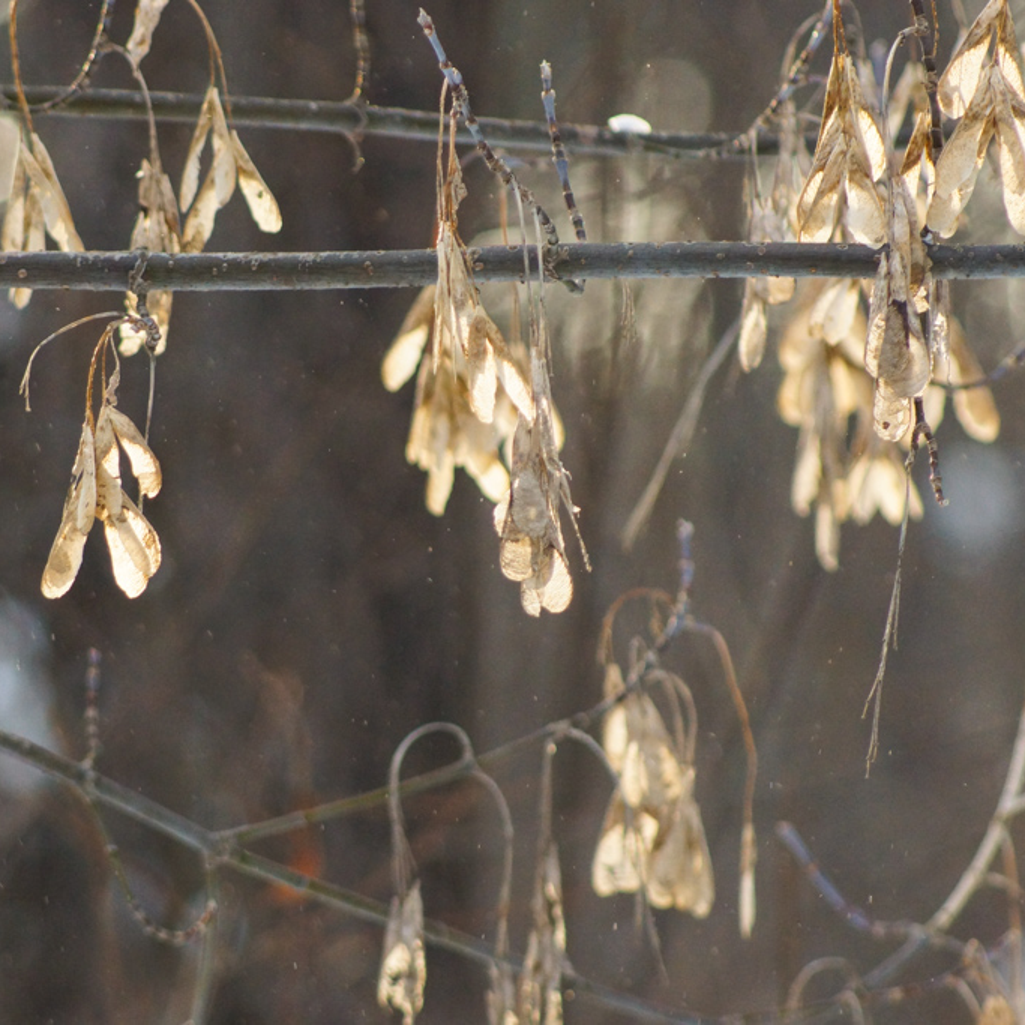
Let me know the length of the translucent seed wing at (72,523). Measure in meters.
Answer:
0.04 meters
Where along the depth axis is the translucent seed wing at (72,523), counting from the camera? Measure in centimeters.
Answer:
32 centimeters
